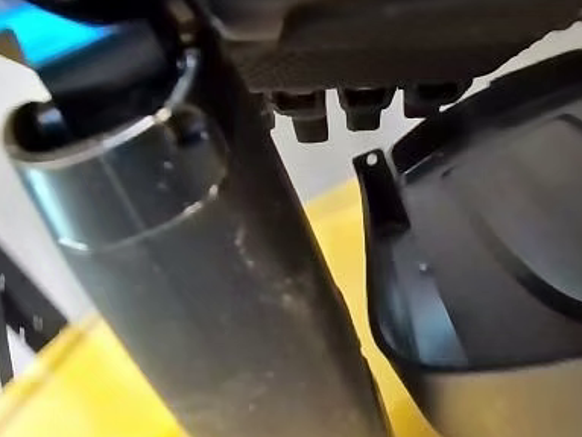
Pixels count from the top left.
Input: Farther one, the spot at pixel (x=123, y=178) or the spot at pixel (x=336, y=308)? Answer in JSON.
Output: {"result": "spot at pixel (x=336, y=308)"}
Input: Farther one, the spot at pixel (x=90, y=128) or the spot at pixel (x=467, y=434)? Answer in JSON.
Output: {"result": "spot at pixel (x=467, y=434)"}
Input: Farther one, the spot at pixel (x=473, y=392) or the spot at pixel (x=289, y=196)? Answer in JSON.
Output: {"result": "spot at pixel (x=473, y=392)"}
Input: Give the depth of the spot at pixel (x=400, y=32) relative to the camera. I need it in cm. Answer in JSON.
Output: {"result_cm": 6}
